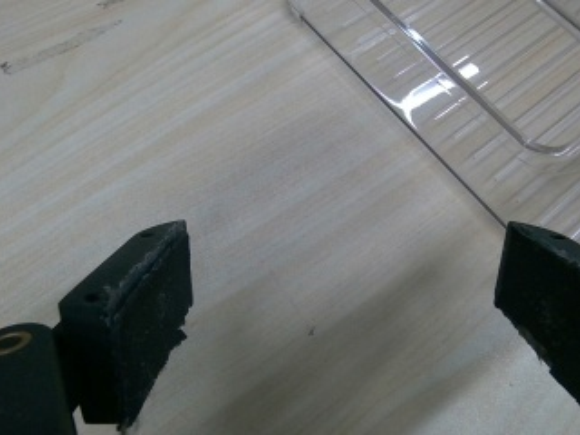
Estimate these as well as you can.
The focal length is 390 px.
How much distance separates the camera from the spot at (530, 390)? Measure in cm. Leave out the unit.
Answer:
11.7
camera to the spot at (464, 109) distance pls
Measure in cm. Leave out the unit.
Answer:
14.8
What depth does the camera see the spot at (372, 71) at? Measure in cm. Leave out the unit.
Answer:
15.4
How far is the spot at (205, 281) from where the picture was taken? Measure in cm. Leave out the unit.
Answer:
12.9
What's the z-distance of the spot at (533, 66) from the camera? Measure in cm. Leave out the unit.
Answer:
15.4
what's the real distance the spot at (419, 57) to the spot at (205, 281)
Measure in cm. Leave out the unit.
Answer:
12.0
